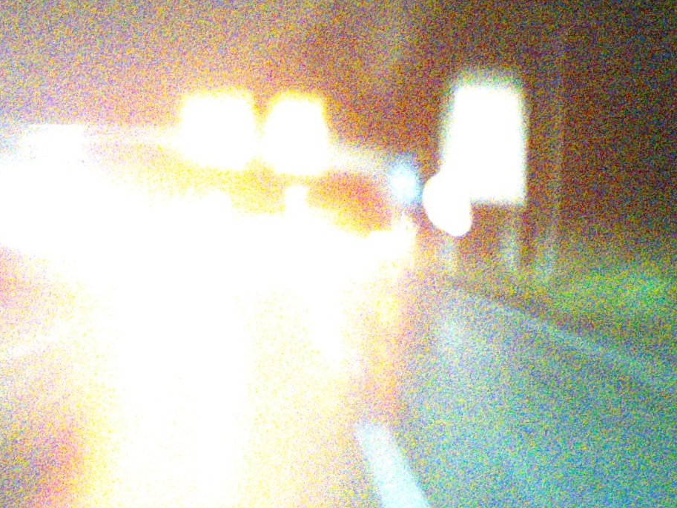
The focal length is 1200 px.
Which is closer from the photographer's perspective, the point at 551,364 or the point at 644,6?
the point at 551,364

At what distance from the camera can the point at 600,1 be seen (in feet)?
87.7

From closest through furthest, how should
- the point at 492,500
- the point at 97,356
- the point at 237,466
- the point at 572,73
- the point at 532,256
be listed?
1. the point at 492,500
2. the point at 237,466
3. the point at 97,356
4. the point at 572,73
5. the point at 532,256

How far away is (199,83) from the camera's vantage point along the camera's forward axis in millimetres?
77095

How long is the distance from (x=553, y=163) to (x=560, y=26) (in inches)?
536

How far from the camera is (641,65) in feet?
104

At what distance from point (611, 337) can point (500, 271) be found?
2042 centimetres

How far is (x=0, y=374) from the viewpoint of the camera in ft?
38.8

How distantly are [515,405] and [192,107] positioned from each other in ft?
225

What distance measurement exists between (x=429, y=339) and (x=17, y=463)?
98.7 feet

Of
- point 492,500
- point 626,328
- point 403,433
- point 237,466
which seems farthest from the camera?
point 626,328

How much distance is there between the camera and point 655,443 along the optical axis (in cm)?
869

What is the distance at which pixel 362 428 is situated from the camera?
9.26 m

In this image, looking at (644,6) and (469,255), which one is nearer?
(644,6)

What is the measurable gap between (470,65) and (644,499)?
1218 inches

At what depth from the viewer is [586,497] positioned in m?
7.04

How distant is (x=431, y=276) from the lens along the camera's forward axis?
3763cm

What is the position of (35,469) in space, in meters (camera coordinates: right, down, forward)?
(-1.89, 1.28, 7.53)

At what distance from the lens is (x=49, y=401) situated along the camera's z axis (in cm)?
1044

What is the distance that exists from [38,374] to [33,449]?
165 inches

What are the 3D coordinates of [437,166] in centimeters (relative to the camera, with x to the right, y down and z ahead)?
(311, -264, 3768)

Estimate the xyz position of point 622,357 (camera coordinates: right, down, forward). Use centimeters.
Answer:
(332, 115, 1399)
